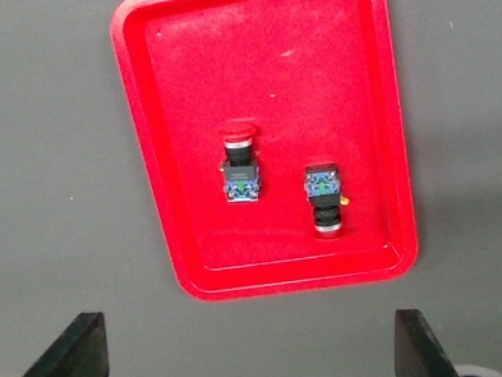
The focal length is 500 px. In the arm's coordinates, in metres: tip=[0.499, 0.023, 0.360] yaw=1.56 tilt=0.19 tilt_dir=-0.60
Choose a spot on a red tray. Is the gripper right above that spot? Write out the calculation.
Red tray: at (281, 49)
Spot straight below the gripper: (309, 132)
Gap right in the image ≈ -0.027 m
Gap up in the image ≈ 0.085 m
Image right, in the arm's axes = (cos(yaw), sin(yaw)) = (cos(1.56), sin(1.56)) = (0.011, 1.000)
Image up, in the arm's axes = (-sin(yaw), cos(yaw)) = (-1.000, 0.011)
Move = gap right · image right + gap up · image up = -0.027 · (0.011, 1.000) + 0.085 · (-1.000, 0.011) = (-0.085, -0.026) m
Target = tip + move = (0.499, 0.023) + (-0.085, -0.026) = (0.414, -0.003) m
Length of the move = √((-0.085)² + (-0.026)²) = 0.089 m
Lined up (within 0.02 m)? 0.089 ≥ 0.02, so no
